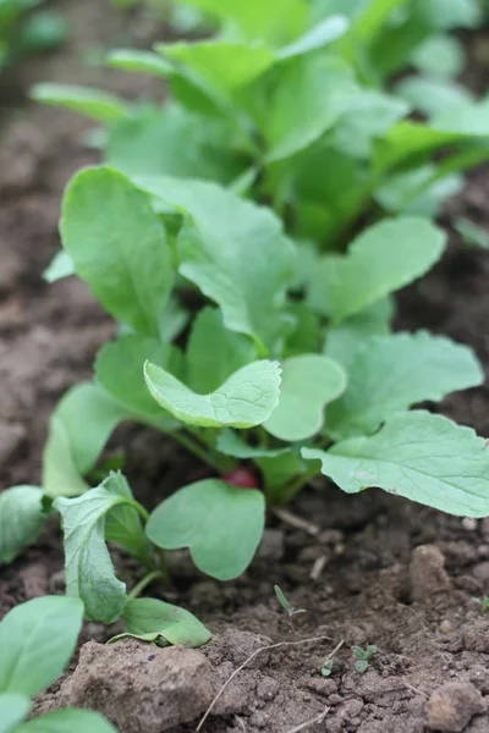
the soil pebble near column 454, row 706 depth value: 25.7 centimetres
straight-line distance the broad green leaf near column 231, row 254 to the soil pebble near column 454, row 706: 12.6 centimetres
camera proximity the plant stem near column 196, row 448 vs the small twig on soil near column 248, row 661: The small twig on soil
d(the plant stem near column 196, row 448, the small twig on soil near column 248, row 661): 7.4 centimetres
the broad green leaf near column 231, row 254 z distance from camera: 32.1 centimetres
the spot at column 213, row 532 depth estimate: 28.9 centimetres
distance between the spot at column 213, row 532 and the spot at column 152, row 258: 7.3 centimetres
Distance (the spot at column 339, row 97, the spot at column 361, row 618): 14.4 centimetres
